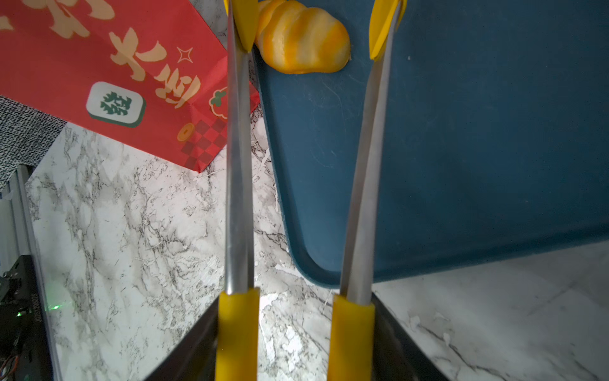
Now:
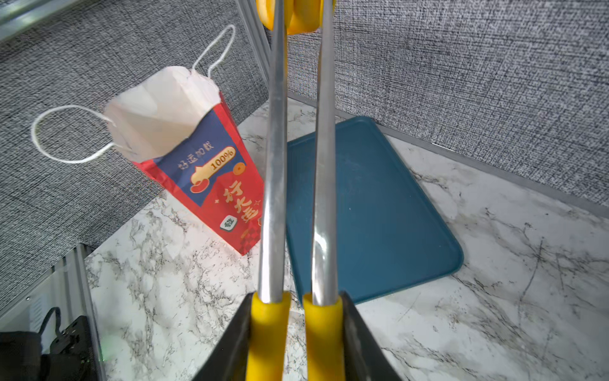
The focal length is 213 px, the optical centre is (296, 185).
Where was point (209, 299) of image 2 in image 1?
[157, 242]
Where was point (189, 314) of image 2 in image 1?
[132, 262]
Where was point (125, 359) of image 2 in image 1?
[68, 313]
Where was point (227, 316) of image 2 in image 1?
[182, 270]
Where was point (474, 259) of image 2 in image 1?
out of view
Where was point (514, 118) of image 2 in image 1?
out of view
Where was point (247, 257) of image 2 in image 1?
[208, 175]
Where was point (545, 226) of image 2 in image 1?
out of view
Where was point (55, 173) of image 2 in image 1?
out of view
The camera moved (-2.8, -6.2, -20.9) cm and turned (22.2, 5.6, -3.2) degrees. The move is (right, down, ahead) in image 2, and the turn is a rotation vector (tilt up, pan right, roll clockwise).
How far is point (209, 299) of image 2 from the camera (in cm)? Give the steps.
In image 1: (157, 242)
Lens distortion: small, but non-square pixels can throw off triangulation
Estimated depth ≈ 40.3 cm
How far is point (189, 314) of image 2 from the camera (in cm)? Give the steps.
In image 1: (132, 262)
Lens distortion: small, but non-square pixels can throw off triangulation
Estimated depth ≈ 39.7 cm
